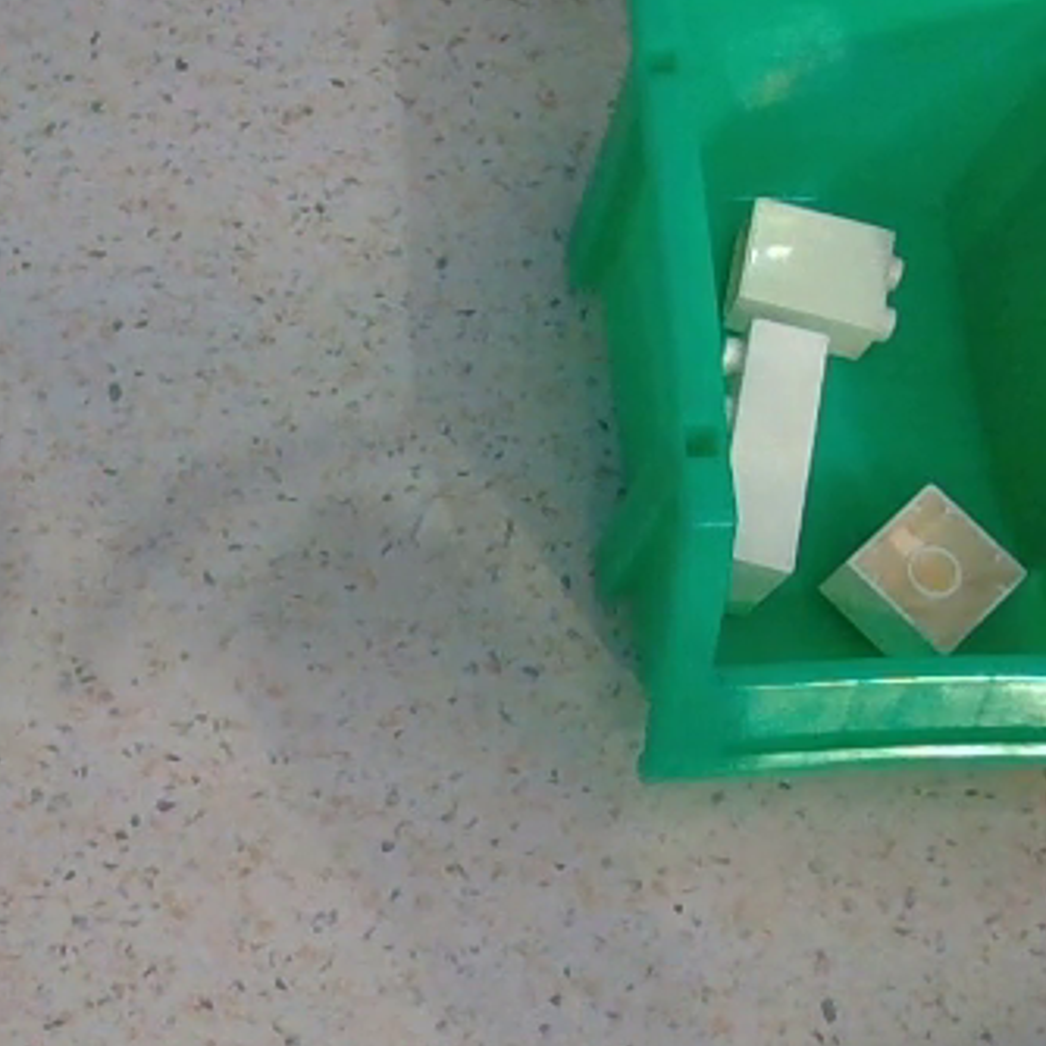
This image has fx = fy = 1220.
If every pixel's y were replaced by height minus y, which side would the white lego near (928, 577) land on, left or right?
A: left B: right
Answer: B
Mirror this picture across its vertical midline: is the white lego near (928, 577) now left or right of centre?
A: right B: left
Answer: B
